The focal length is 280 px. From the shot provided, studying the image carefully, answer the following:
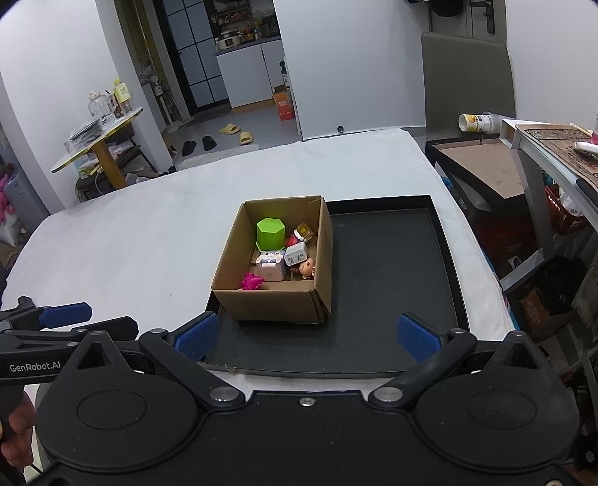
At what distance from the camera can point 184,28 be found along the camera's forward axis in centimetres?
240.7

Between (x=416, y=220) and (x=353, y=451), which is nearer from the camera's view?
(x=353, y=451)

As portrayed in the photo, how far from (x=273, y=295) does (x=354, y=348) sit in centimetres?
14.9

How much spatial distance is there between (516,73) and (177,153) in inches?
101.74

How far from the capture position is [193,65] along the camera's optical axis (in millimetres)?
2780

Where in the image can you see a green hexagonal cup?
(270, 234)

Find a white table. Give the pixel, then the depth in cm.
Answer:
[123, 239], 72.6 cm

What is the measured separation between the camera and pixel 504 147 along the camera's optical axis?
776 mm

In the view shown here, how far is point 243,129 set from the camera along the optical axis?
2.378 m

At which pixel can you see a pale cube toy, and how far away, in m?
[270,264], 0.478 m

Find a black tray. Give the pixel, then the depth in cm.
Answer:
[392,277], 47.8 cm

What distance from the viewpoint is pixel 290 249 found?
0.498 meters

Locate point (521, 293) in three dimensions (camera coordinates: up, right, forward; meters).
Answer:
(-0.135, 0.664, 0.672)

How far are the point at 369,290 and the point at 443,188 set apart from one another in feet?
1.145

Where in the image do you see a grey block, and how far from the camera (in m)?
(296, 257), 0.483 m

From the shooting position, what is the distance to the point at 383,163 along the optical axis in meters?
0.740

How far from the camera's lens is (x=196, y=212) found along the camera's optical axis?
0.735 metres

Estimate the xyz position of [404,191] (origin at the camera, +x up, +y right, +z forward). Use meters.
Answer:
(0.140, 0.234, 0.635)

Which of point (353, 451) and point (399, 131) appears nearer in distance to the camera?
point (353, 451)

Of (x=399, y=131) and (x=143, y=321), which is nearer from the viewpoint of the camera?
(x=143, y=321)

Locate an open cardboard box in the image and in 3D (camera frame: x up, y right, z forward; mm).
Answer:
(273, 303), at (-77, -49, 395)

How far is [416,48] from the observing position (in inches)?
52.61

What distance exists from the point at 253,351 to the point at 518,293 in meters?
0.776
